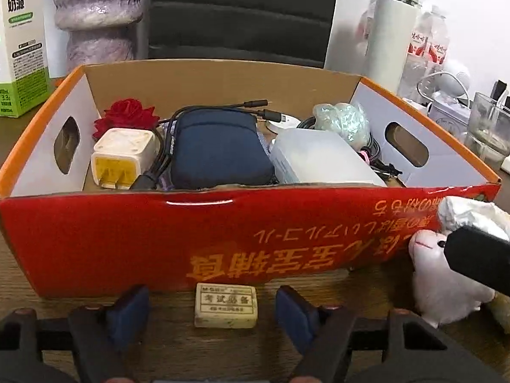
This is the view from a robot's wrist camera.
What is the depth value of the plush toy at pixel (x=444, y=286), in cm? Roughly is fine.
14 centimetres.
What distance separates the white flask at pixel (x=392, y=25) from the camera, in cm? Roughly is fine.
34 centimetres.
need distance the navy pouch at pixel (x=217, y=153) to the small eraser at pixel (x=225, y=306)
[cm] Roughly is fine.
11 centimetres.
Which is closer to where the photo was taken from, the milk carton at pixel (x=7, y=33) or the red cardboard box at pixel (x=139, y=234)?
The red cardboard box.
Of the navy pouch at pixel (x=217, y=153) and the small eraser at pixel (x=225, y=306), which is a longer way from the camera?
The navy pouch.
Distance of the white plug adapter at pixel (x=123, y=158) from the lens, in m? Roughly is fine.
0.22 metres.
